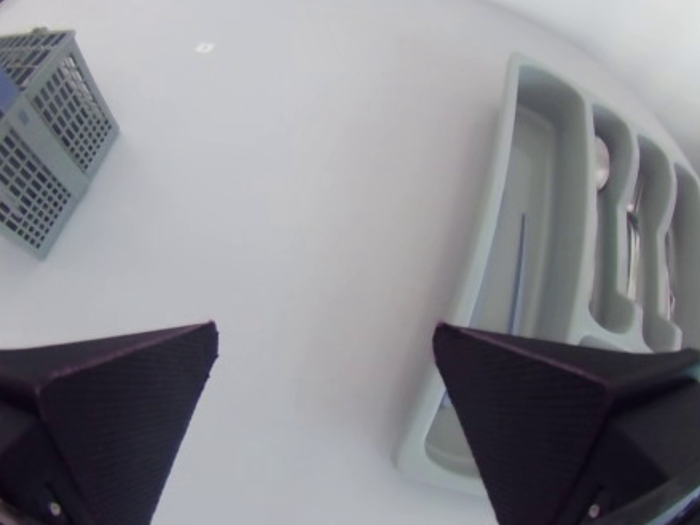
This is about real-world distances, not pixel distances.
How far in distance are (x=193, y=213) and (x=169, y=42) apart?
238mm

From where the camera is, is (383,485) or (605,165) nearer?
(383,485)

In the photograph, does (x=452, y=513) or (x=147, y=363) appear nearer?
(x=147, y=363)

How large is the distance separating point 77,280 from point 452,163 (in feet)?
1.045

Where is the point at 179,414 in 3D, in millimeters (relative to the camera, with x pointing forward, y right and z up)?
(77, -41, -38)

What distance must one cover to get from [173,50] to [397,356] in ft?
1.237

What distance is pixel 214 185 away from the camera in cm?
26.0

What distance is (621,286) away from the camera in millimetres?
242

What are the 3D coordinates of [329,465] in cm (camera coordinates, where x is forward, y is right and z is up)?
(20.3, -1.1, -12.8)

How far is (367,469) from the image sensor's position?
0.204 metres

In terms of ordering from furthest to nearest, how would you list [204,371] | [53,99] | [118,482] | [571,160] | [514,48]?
[514,48] → [571,160] → [53,99] → [204,371] → [118,482]

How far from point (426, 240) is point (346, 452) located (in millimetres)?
157

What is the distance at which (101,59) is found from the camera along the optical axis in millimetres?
303

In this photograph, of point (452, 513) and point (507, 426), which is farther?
point (452, 513)

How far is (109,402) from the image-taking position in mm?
51

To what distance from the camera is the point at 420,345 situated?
0.773 ft

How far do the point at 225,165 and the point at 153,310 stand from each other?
125 mm

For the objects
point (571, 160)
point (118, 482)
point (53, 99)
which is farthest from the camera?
point (571, 160)

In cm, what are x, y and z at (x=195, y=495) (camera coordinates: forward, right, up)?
(18.4, -9.6, -15.3)

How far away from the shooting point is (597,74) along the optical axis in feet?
1.278

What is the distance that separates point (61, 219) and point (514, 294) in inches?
14.32

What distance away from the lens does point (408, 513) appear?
19.5 centimetres

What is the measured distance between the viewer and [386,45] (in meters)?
0.340
